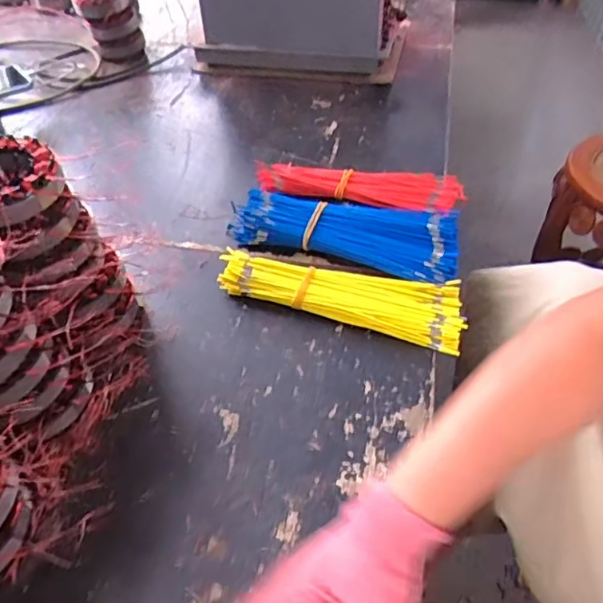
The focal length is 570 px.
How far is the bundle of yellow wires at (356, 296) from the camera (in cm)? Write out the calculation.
Edges: (218, 284), (463, 319)
Actual size ≈ 24.7 cm
Size in the image = √((463 - 218)² + (319 - 284)²) = 247 px
Distance = focal length · actual size / size in the image = 570 · 24.7 / 247 = 57.0 cm
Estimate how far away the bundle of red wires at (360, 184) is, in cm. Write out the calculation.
Edges: (256, 179), (465, 195)
Actual size ≈ 25.7 cm
Size in the image = √((465 - 256)² + (195 - 179)²) = 210 px
Distance = focal length · actual size / size in the image = 570 · 25.7 / 210 = 69.8 cm
